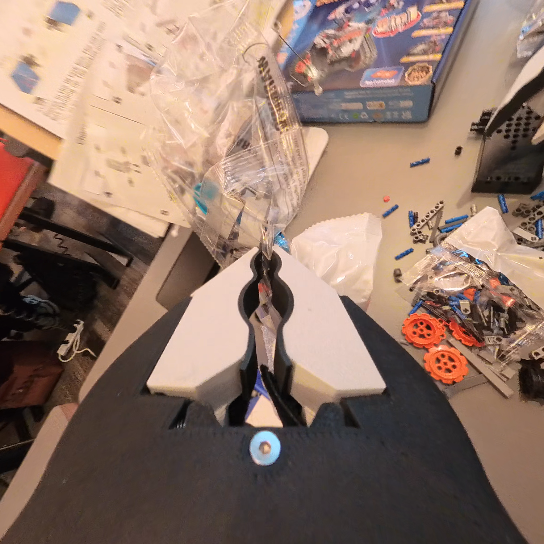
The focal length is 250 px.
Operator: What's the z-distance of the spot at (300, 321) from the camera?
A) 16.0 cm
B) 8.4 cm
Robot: B)
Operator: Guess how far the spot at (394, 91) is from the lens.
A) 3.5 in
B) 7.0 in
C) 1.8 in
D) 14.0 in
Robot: D)
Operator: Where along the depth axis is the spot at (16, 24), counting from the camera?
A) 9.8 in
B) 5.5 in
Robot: A)
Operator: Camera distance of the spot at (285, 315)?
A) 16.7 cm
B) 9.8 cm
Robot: B)
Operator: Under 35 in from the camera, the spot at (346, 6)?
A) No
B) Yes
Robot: B)
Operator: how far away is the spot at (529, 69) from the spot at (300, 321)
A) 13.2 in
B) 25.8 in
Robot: A)
